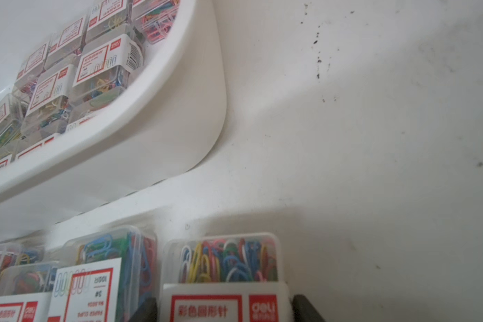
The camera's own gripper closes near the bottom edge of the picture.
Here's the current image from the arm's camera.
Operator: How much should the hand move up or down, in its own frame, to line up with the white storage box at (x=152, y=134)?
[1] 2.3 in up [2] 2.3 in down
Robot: [1] 2.3 in up
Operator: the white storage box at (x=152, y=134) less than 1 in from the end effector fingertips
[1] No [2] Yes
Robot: [1] No
